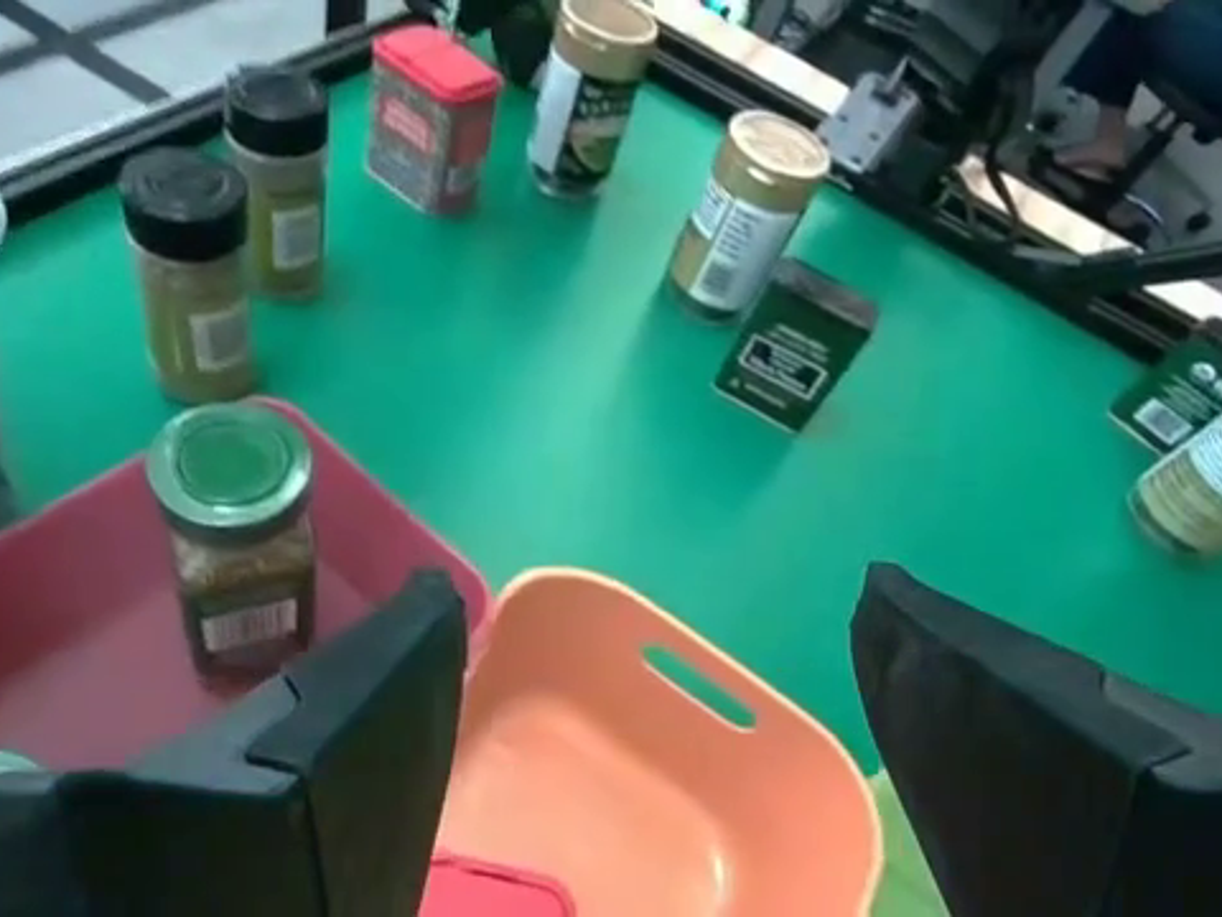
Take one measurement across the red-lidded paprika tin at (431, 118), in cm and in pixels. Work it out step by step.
Physical span ≈ 7.1 cm
Edge pixels: (372, 115), (492, 123)
Apparent span = √((492 - 372)² + (123 - 115)²) = 120 px
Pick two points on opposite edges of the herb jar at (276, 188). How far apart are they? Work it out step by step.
Physical span ≈ 10.8 cm
Edge pixels: (276, 67), (276, 296)
Apparent span = 296 - 67 = 229 px
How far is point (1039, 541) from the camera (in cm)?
47.4
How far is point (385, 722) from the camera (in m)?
0.073
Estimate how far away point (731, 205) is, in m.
0.447
